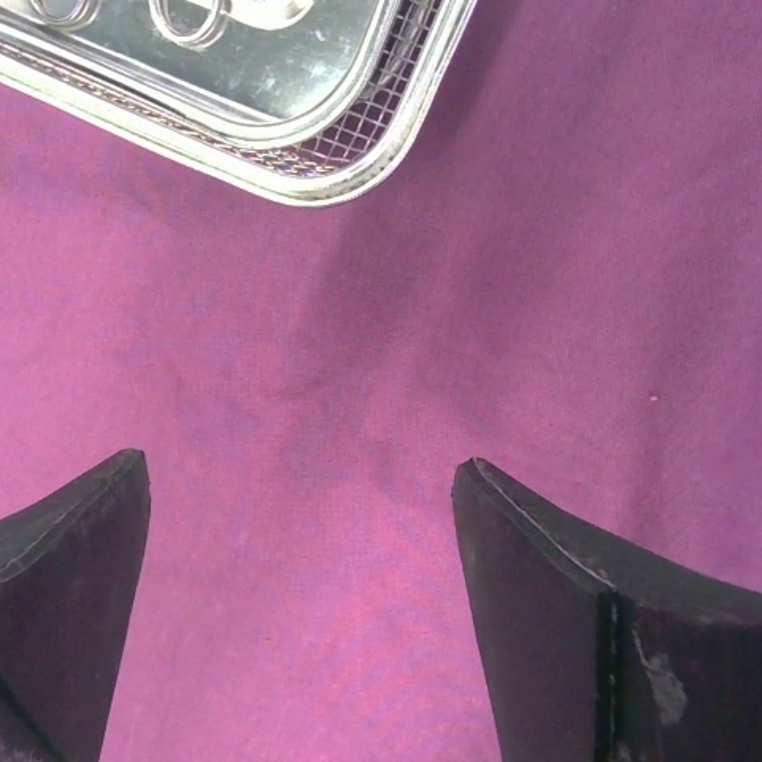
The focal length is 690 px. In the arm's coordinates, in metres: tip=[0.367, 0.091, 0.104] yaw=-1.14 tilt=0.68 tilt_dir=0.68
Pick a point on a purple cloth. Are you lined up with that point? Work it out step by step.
Purple cloth: pixel (645, 300)
Going straight down, the gripper lands at: (353, 386)
Offset right in the picture ≈ 0.089 m
Offset up in the picture ≈ 0.032 m
Picture right, in the arm's axes = (cos(yaw), sin(yaw)) = (cos(-1.14), sin(-1.14)) = (0.418, -0.909)
Picture up, in the arm's axes = (-sin(yaw), cos(yaw)) = (0.909, 0.418)
Move = offset right × picture right + offset up × picture up = 0.089 × (0.418, -0.909) + 0.032 × (0.909, 0.418) = (0.066, -0.068) m
New position = tip + move = (0.367, 0.091) + (0.066, -0.068) = (0.433, 0.023) m
Length of the move = √(0.066² + (-0.068)²) = 0.095 m
Lined up (within 0.02 m)? 0.095 ≥ 0.02, so no
